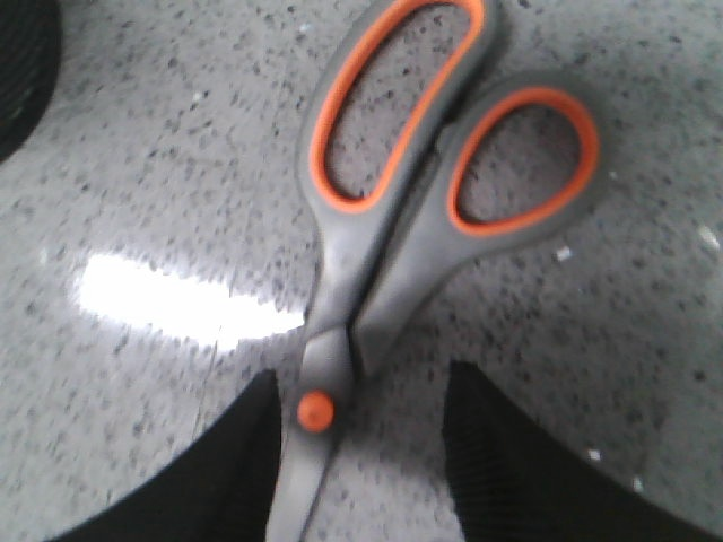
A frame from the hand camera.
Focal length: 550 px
Which object has the greater depth, the surface at (318,101) or the surface at (477,439)?
Options: the surface at (318,101) | the surface at (477,439)
=> the surface at (318,101)
what is distance of the surface at (113,404) to the camera
Options: 29.8 cm | 16.3 cm
=> 16.3 cm
What distance separates the surface at (465,71) from the camera?
Options: 14.2 cm | 27.7 cm
=> 14.2 cm
What's the distance to the surface at (680,412) from the camera position?
Options: 10.9 cm | 21.6 cm | 7.7 cm | 15.3 cm
=> 15.3 cm
the depth at the surface at (581,82)?
Options: 15.1 cm | 25.9 cm
=> 15.1 cm
